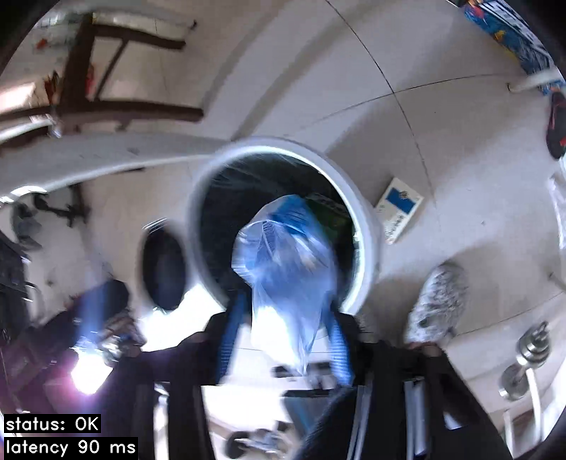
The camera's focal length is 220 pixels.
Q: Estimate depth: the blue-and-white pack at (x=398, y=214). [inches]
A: The photo places the blue-and-white pack at (x=398, y=214) at a depth of 15.3 inches.
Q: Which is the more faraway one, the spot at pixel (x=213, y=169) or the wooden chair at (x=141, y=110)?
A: Of the spot at pixel (x=213, y=169) and the wooden chair at (x=141, y=110), the more distant from the viewpoint is the wooden chair at (x=141, y=110).
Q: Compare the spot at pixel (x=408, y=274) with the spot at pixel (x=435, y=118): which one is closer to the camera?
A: Depth-wise, of the spot at pixel (x=408, y=274) and the spot at pixel (x=435, y=118), the nearer is the spot at pixel (x=435, y=118).
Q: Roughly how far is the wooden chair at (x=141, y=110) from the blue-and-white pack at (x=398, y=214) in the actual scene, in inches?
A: The estimated distance from the blue-and-white pack at (x=398, y=214) to the wooden chair at (x=141, y=110) is 24.1 inches.
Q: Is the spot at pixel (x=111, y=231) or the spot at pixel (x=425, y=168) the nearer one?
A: The nearer to the camera, of the spot at pixel (x=111, y=231) and the spot at pixel (x=425, y=168), is the spot at pixel (x=425, y=168).
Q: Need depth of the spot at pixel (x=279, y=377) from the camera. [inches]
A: Measured from the camera, the spot at pixel (x=279, y=377) is 26.4 inches away.
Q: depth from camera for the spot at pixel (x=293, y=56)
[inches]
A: In this image, the depth of the spot at pixel (x=293, y=56) is roughly 14.8 inches.
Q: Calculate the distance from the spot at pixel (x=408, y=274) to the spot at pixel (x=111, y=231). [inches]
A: A straight line from the spot at pixel (x=408, y=274) to the spot at pixel (x=111, y=231) would be 59.9 inches long.
